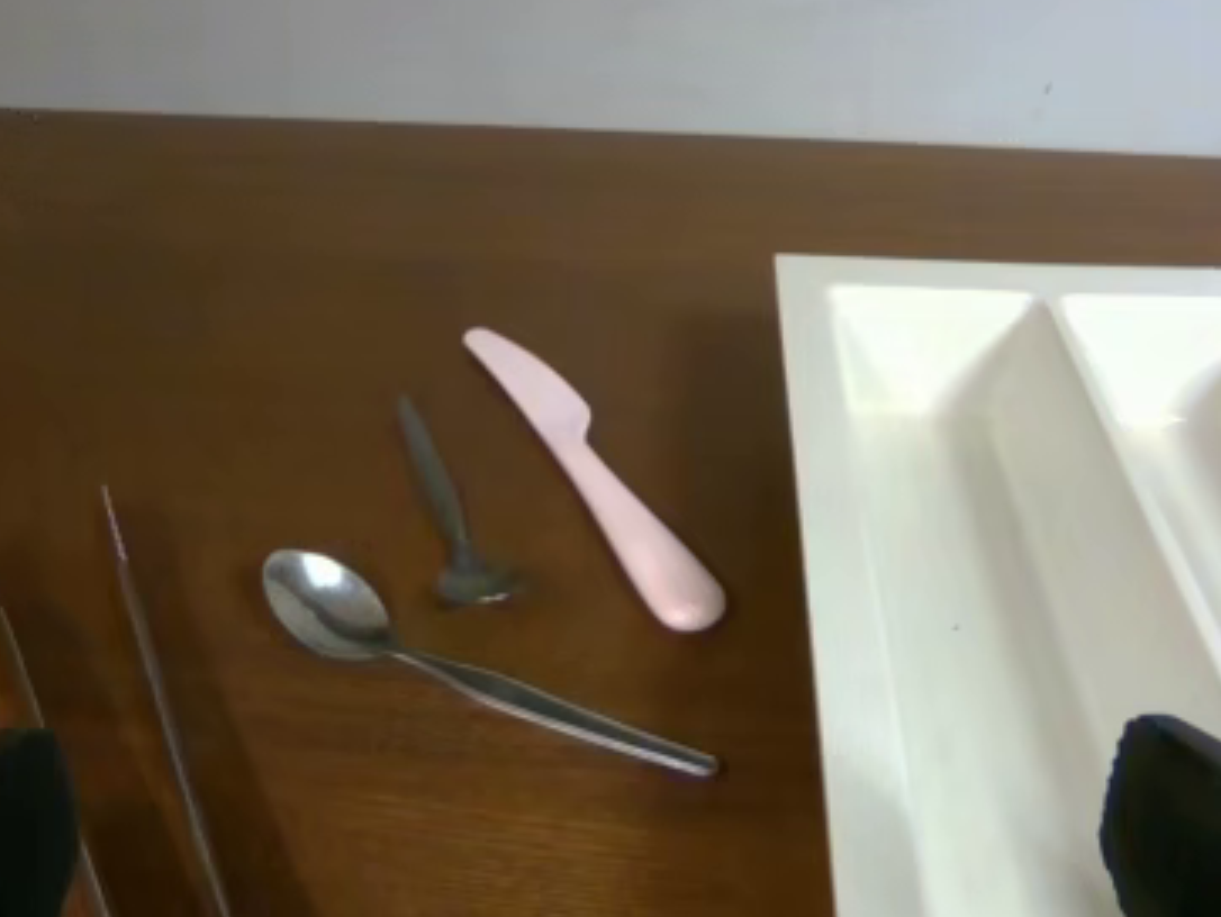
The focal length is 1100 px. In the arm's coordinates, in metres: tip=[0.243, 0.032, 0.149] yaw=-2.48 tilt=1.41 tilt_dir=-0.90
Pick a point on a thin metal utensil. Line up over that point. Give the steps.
Thin metal utensil: at (11, 648)
Going straight down, the gripper lands: below the picture
Gap right in the picture: about -0.173 m
Gap up in the picture: about 0.156 m
Picture right, in the arm's axes = (cos(yaw), sin(yaw)) = (cos(-2.48), sin(-2.48)) = (-0.789, -0.614)
Picture up, in the arm's axes = (-sin(yaw), cos(yaw)) = (0.614, -0.789)
Move = gap right * picture right + gap up * picture up = -0.173 * (-0.789, -0.614) + 0.156 * (0.614, -0.789) = (0.232, -0.017) m
Target = tip + move = (0.243, 0.032) + (0.232, -0.017) = (0.475, 0.015) m
Distance to move = sqrt(0.232^2 + (-0.017)^2) = 0.233 m
Lined up before the move (within 0.02 m)? 0.233 >= 0.02, so no
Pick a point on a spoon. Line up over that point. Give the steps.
Spoon: at (328, 608)
Going straight down, the gripper lands: below the picture
Gap right in the picture: about -0.082 m
Gap up in the picture: about 0.170 m
Picture right, in the arm's axes = (cos(yaw), sin(yaw)) = (cos(-2.48), sin(-2.48)) = (-0.789, -0.614)
Picture up, in the arm's axes = (-sin(yaw), cos(yaw)) = (0.614, -0.789)
Move = gap right * picture right + gap up * picture up = -0.082 * (-0.789, -0.614) + 0.170 * (0.614, -0.789) = (0.169, -0.084) m
Target = tip + move = (0.243, 0.032) + (0.169, -0.084) = (0.412, -0.052) m
Distance to move = sqrt(0.169^2 + (-0.084)^2) = 0.189 m
Lined up before the move (within 0.02 m)? 0.189 >= 0.02, so no
